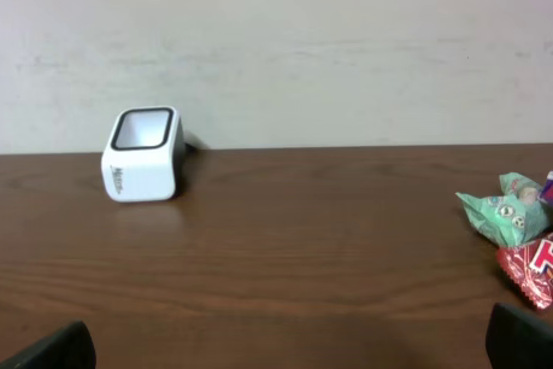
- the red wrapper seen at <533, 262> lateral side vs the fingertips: right
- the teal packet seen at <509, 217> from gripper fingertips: 34.8cm
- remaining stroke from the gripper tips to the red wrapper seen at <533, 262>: 19.2cm
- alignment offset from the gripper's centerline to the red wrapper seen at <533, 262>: 20.1cm right, 9.9cm down
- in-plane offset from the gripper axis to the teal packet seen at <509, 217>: 21.5cm right, 9.2cm down
